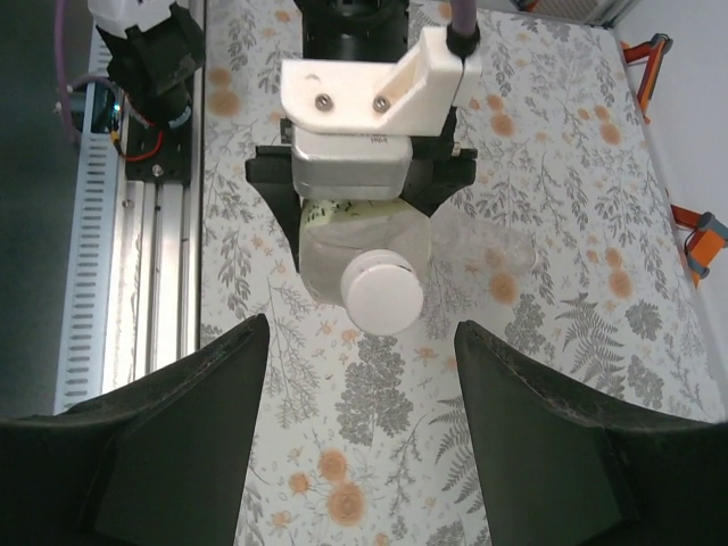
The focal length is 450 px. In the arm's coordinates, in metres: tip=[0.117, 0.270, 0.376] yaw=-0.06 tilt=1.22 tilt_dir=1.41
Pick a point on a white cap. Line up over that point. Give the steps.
White cap: at (382, 295)
Going straight down, the gripper lands at: (276, 397)
Offset right in the image ≈ 0.010 m
Offset up in the image ≈ 0.015 m
Image right, in the arm's axes = (cos(yaw), sin(yaw)) = (cos(-0.06), sin(-0.06)) = (0.998, -0.060)
Image up, in the arm's axes = (-sin(yaw), cos(yaw)) = (0.060, 0.998)
Move = offset right · image right + offset up · image up = 0.010 · (0.998, -0.060) + 0.015 · (0.060, 0.998) = (0.011, 0.014) m
New position = tip + move = (0.117, 0.270) + (0.011, 0.014) = (0.128, 0.284) m
Length of the move = √(0.011² + 0.014²) = 0.018 m
Lined up before the move (within 0.02 m)? 0.018 < 0.02, so yes
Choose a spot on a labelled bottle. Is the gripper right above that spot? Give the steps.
Labelled bottle: at (375, 250)
Going straight down, the gripper lands at: (276, 397)
Offset right in the image ≈ 0.008 m
Offset up in the image ≈ 0.034 m
Image right, in the arm's axes = (cos(yaw), sin(yaw)) = (cos(-0.06), sin(-0.06)) = (0.998, -0.060)
Image up, in the arm's axes = (-sin(yaw), cos(yaw)) = (0.060, 0.998)
Move = offset right · image right + offset up · image up = 0.008 · (0.998, -0.060) + 0.034 · (0.060, 0.998) = (0.010, 0.033) m
New position = tip + move = (0.117, 0.270) + (0.010, 0.033) = (0.127, 0.303) m
Length of the move = √(0.010² + 0.033²) = 0.034 m
Lined up (within 0.02 m)? 0.034 ≥ 0.02, so no
